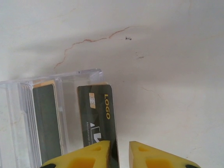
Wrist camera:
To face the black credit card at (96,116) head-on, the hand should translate 1.7 centimeters to the left and 0.7 centimeters up.
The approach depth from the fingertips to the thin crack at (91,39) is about 10.2 centimeters.
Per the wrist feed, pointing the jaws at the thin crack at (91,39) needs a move up.
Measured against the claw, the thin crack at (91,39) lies left.
